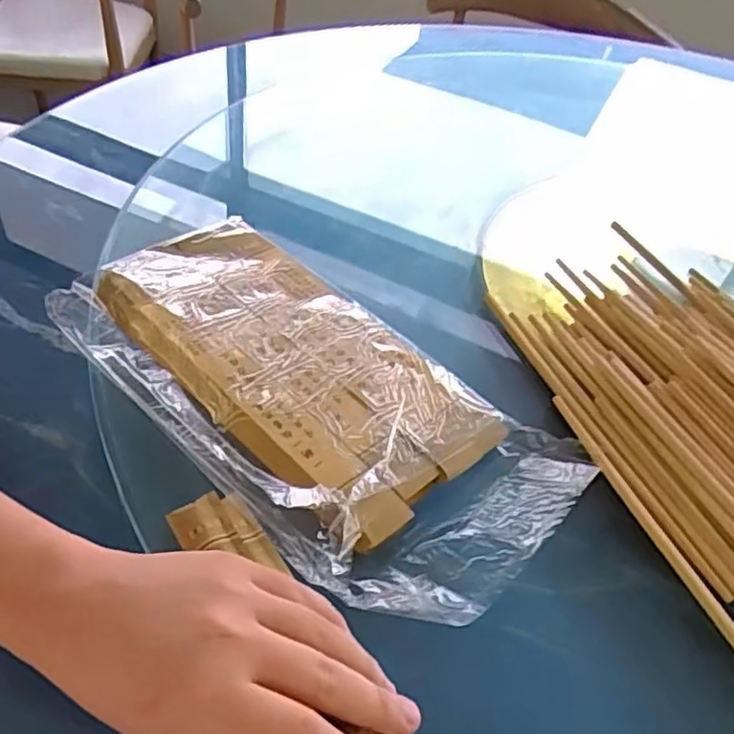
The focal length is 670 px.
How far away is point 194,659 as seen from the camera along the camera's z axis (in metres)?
0.25

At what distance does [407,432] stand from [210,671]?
0.601 ft

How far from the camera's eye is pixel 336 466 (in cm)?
37.2

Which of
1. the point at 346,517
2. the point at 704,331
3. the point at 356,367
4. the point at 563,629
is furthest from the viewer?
the point at 704,331

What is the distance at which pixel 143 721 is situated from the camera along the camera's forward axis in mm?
250

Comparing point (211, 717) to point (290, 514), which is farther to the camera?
point (290, 514)

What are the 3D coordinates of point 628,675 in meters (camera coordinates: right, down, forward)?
(0.140, 0.166, 0.364)

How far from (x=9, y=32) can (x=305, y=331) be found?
159.7 centimetres

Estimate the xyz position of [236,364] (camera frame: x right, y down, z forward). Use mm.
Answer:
(-81, -2, 415)

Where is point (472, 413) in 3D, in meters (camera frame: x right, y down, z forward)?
(0.064, 0.029, 0.414)

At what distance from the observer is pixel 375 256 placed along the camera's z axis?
2225mm

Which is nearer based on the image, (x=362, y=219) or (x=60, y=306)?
(x=60, y=306)

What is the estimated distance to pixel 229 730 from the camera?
9.57 inches

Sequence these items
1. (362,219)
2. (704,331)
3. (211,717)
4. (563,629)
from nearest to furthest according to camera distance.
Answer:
(211,717) < (563,629) < (704,331) < (362,219)

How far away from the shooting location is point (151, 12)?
172.9 centimetres

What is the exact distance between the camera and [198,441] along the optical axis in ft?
1.23

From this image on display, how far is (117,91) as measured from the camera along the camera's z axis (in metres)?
2.42

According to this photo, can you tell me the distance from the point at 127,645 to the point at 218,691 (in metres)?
0.04

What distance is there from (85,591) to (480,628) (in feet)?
0.69

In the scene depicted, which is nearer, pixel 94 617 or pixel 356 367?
pixel 94 617

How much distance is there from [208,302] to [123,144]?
2.48 m

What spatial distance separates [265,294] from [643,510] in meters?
0.27

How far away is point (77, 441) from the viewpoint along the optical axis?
1.401 feet
